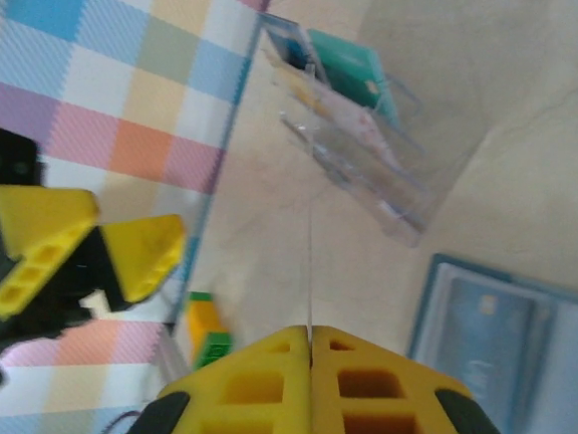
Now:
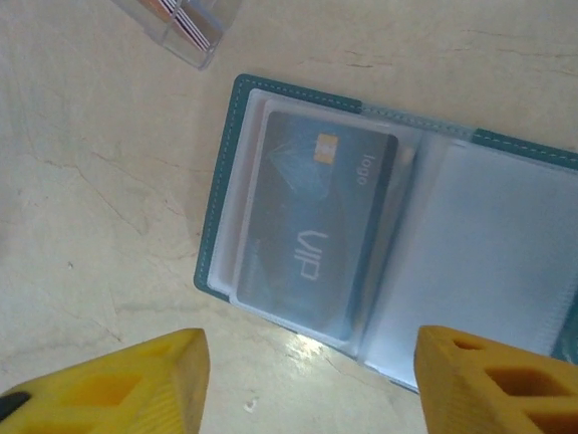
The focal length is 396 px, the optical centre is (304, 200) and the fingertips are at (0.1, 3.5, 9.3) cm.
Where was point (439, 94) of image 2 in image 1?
[567, 273]
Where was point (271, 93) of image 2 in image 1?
[453, 266]
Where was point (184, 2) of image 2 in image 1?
[403, 215]
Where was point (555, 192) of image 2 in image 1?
out of view
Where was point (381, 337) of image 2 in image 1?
out of view
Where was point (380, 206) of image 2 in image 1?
[526, 348]
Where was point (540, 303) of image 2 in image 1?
out of view
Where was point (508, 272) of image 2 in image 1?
out of view
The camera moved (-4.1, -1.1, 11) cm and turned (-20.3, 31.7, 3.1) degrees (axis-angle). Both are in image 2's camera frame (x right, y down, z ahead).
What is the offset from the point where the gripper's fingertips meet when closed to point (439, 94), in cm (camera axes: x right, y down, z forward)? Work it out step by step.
Match in image 1: (567, 273)
Lens distortion: small
Corrected for the turn = (567, 273) rotated by (20.3, -31.7, -3.1) degrees = (315, 121)
Disparity in x = 315 - 439 = -124 px
Pixels from centre = 315 - 304 = 11 px
Depth = (focal length * move right - pixels from centre * move ahead) / disparity = (396 * (-4.1) - 11 * 11) / (-124) = (-1623.6 - 121) / (-124) = -1744.6 / (-124) = 14.1 cm
Right of the camera = (x - centre x) * depth / focal length = (439 - 304) * 14.1 / 396 = 4.8 cm
Down from the camera = (y - centre y) * depth / focal length = (94 - 200) * 14.1 / 396 = -3.8 cm
Offset = (right, down, depth) - fingertips = (4.8, -3.8, 14.1) - (0.1, 3.5, 9.3) = (4.7, -7.3, 4.8) cm
Between the fingers? no
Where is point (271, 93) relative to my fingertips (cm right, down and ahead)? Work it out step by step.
Match in image 1: (453, 266)
Lens distortion: small
Corrected for the turn = (453, 266) rotated by (20.3, -31.7, -3.1) degrees = (224, 119)
Disparity in x = 224 - 271 = -47 px
Pixels from centre = 224 - 304 = -80 px
Depth = (focal length * move right - pixels from centre * move ahead) / disparity = (396 * (-4.1) - (-80) * 11) / (-47) = (-1623.6 - (-880)) / (-47) = -743.6 / (-47) = 15.8 cm
Right of the camera = (x - centre x) * depth / focal length = (271 - 304) * 15.8 / 396 = -1.3 cm
Down from the camera = (y - centre y) * depth / focal length = (93 - 200) * 15.8 / 396 = -4.3 cm
Offset = (right, down, depth) - fingertips = (-1.3, -4.3, 15.8) - (0.1, 3.5, 9.3) = (-1.4, -7.8, 6.5) cm
Between the fingers? no
